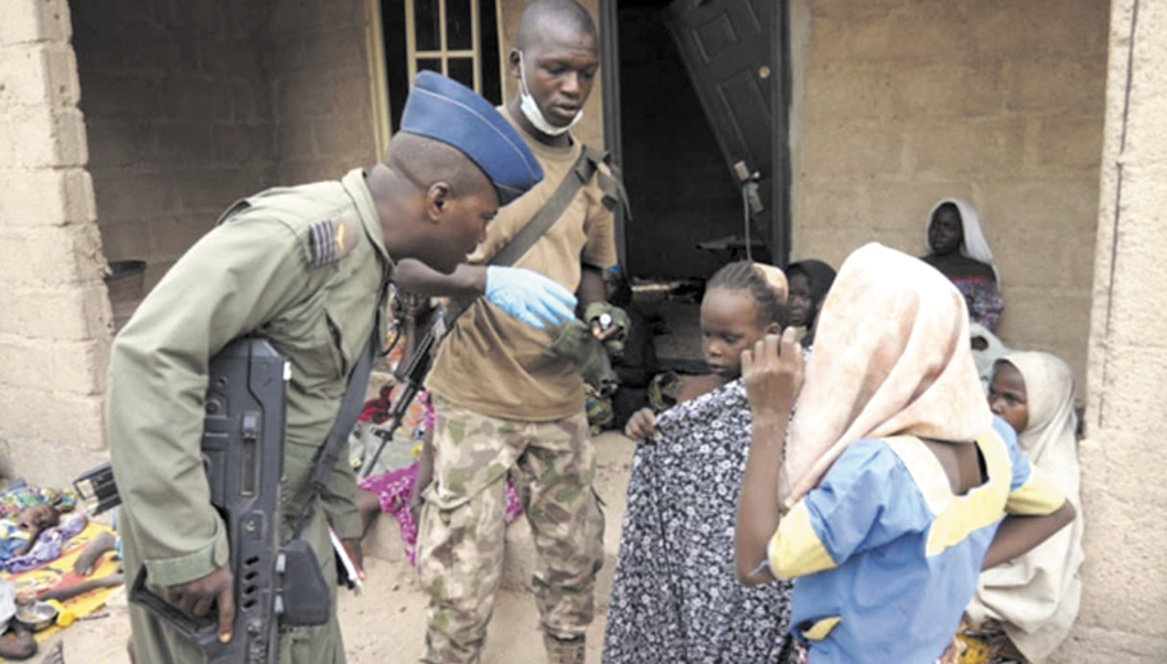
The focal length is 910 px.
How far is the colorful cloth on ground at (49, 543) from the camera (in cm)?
412.5
